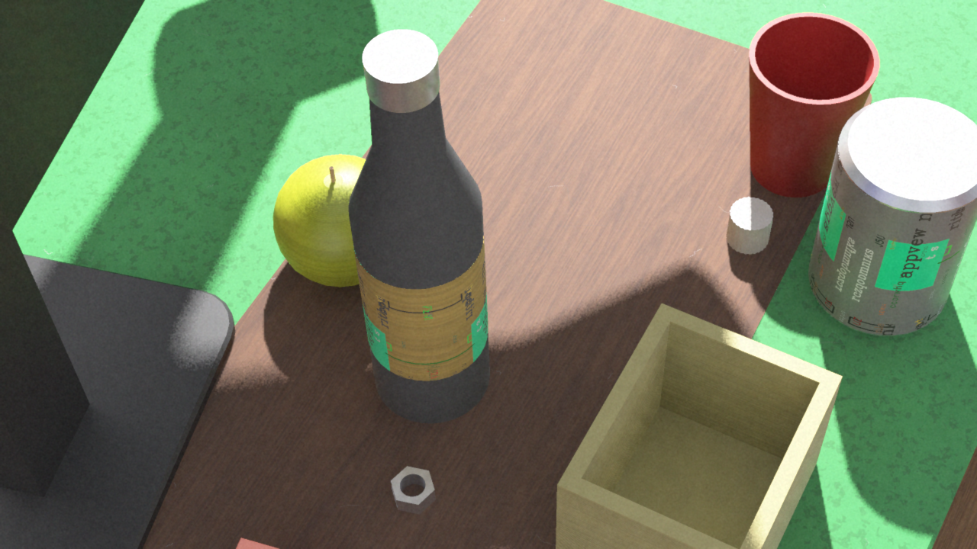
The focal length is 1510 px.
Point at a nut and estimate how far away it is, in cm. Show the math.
Location: (408, 479)
Edge pixels: (406, 467), (420, 513)
Size in the image = sqrt((420 - 406)^2 + (513 - 467)^2) = 48 px
Real size ≈ 2.4 cm
Distance = focal length * real size / size in the image = 1510 * 2.4 / 48 = 75.5 cm
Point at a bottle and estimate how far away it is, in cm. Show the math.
Location: (418, 242)
Edge pixels: (351, 230), (482, 222)
Size in the image = sqrt((482 - 351)^2 + (230 - 222)^2) = 131 px
Real size ≈ 5.8 cm
Distance = focal length * real size / size in the image = 1510 * 5.8 / 131 = 66.9 cm
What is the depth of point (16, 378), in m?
0.68
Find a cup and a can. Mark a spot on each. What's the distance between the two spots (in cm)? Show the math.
Cup: at (807, 72), depth ≈ 83.9 cm
Can: at (895, 216), depth ≈ 71.2 cm
Offset across the image ≈ 8.7 cm
Depth offset = 83.9 - 71.2 = 12.7 cm
Distance = sqrt(offset across the image^2 + depth offset^2) = sqrt(8.7^2 + 12.7^2) = 15.4 cm
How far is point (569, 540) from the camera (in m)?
0.69
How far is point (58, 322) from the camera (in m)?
0.80
